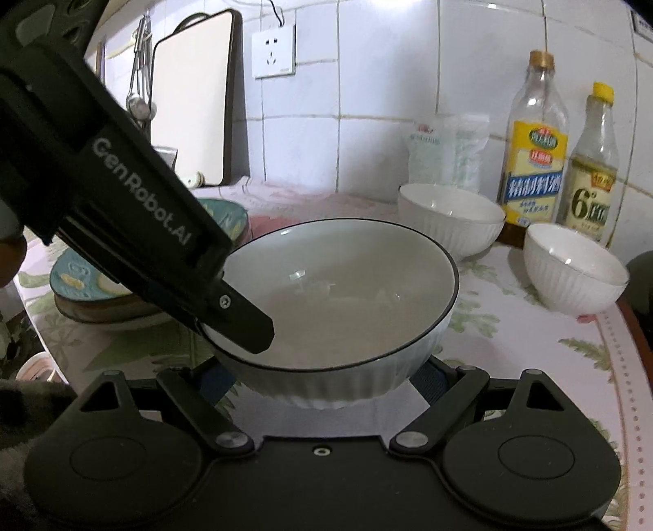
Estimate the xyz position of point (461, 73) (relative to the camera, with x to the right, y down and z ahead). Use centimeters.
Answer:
(18.6, -27.9, 30.1)

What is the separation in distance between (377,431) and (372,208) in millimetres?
336

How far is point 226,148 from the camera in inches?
19.20

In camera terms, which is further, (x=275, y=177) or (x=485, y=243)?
(x=275, y=177)

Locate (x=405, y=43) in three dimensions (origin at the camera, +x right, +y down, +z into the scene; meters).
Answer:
(0.116, -0.332, 0.311)

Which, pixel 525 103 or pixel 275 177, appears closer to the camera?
pixel 525 103

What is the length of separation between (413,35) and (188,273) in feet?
1.429

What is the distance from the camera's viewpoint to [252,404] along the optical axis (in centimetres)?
15.7

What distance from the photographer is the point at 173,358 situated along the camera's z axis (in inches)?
7.22

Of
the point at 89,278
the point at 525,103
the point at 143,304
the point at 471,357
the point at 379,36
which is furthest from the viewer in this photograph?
the point at 379,36

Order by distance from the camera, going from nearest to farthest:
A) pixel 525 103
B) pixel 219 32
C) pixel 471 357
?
pixel 471 357
pixel 525 103
pixel 219 32

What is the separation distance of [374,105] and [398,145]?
70mm

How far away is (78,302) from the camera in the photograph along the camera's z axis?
0.504 ft

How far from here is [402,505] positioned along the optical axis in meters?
0.040

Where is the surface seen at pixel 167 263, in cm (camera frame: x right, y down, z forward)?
(-4.0, -0.5, 7.2)

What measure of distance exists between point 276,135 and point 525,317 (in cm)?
46.6

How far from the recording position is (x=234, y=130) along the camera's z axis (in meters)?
0.516

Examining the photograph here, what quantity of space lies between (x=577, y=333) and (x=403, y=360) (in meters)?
0.230

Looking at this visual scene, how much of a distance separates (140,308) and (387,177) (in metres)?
0.384

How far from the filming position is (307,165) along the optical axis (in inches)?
19.19

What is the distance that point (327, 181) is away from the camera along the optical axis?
48.6 cm

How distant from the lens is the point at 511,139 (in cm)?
27.8

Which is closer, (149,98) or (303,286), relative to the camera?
(303,286)
